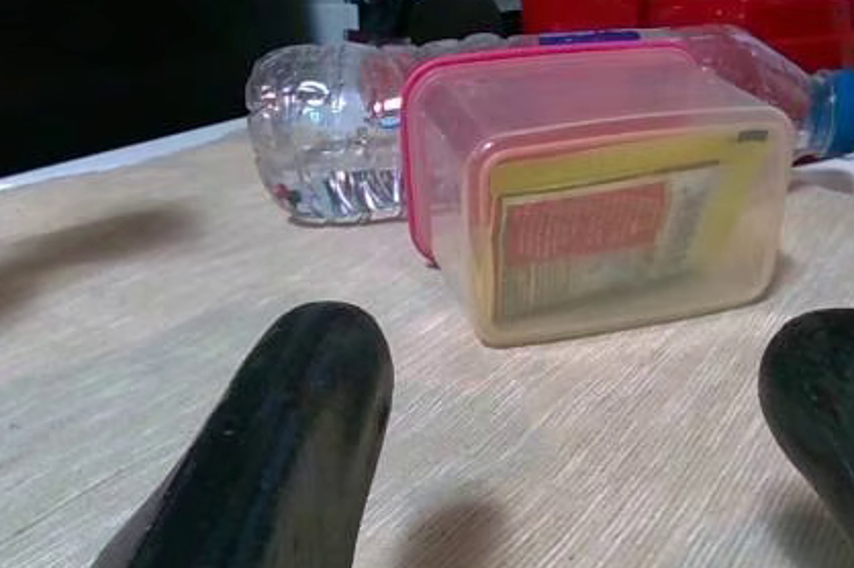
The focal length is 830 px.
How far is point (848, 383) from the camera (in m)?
0.086
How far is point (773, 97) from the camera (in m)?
0.275
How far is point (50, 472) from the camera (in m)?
0.157
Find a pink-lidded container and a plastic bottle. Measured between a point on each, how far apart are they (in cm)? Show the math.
Pink-lidded container: at (597, 186), depth ≈ 19.1 cm
Plastic bottle: at (321, 101), depth ≈ 28.0 cm
Difference across the image ≈ 9.5 cm
Depth difference = 28.0 − 19.1 = 8.9 cm
Straight-line distance = √(difference across the image² + depth difference²) = √(9.5² + 8.9²) = 13.0 cm
